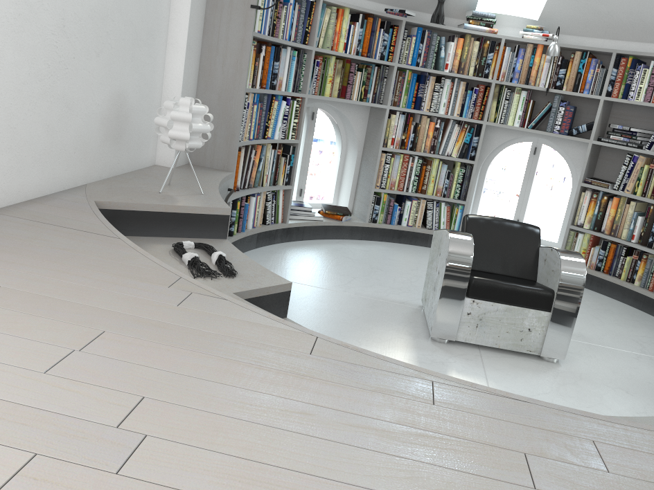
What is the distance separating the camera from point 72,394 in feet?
4.41

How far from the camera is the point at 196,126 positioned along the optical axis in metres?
3.23

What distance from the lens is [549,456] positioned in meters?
1.43

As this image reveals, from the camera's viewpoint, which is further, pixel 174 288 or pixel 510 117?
pixel 510 117

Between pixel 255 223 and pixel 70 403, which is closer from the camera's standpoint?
pixel 70 403

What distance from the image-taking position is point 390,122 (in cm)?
561

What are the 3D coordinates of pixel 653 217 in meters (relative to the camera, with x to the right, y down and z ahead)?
(2.68, -0.23, 5.08)

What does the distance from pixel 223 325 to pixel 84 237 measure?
2.94 feet

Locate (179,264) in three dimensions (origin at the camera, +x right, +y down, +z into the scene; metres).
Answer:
(-0.67, 0.09, 2.80)

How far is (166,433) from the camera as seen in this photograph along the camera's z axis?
1.27 meters

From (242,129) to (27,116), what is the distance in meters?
1.89

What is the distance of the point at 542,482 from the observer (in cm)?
133

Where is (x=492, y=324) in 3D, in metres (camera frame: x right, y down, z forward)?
(0.99, 0.48, 3.71)

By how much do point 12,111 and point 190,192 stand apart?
3.66 ft

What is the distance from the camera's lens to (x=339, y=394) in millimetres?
1544

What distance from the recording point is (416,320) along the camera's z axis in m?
4.06

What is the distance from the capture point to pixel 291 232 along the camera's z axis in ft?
17.6

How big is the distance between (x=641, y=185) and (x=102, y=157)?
13.9 feet

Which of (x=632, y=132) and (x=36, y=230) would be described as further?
(x=632, y=132)

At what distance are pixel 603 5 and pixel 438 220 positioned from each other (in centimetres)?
234

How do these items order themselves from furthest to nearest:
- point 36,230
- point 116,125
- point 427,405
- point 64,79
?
point 116,125, point 64,79, point 36,230, point 427,405

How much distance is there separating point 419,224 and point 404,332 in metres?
2.31

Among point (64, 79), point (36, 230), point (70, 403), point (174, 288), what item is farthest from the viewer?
point (64, 79)
